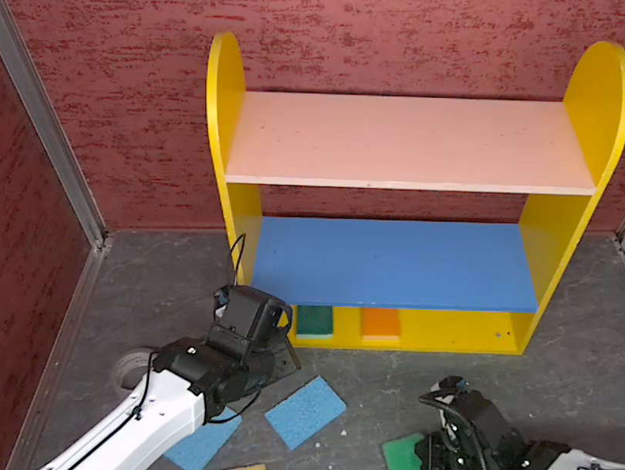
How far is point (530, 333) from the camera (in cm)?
98.7
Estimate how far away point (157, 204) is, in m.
1.219
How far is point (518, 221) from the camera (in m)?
1.058
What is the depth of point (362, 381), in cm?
100.5
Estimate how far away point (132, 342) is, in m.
1.054
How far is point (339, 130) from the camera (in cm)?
80.3
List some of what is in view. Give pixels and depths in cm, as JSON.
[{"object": "dark green scouring sponge", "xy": [315, 322], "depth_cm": 105.6}]
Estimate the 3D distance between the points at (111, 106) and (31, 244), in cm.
29.4
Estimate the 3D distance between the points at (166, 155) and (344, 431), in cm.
64.4
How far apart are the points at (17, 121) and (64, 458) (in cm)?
75.4
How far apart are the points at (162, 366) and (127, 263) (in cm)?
69.5
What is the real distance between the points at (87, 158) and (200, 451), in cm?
64.0
